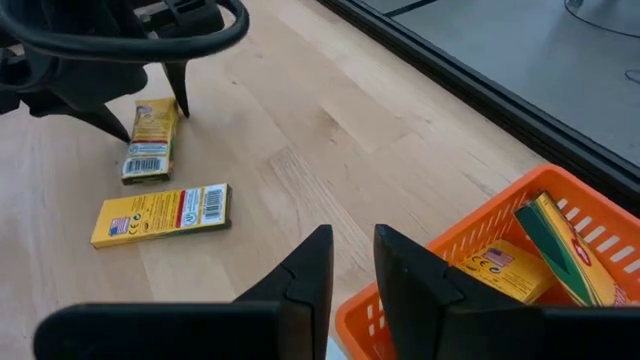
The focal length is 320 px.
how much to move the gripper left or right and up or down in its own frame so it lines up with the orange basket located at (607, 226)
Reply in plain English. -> Move 5.5 inches right and 1.0 inches down.
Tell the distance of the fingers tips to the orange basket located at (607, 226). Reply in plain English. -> I'd put it at 5.9 inches.
